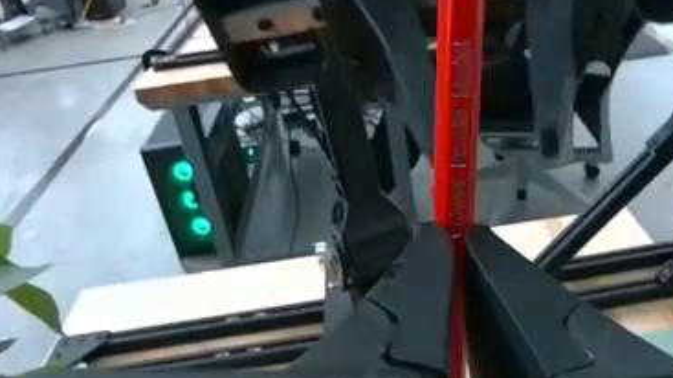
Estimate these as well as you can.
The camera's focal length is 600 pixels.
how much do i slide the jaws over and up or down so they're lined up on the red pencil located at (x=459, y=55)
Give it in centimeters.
left: 0.2, up: 3.7
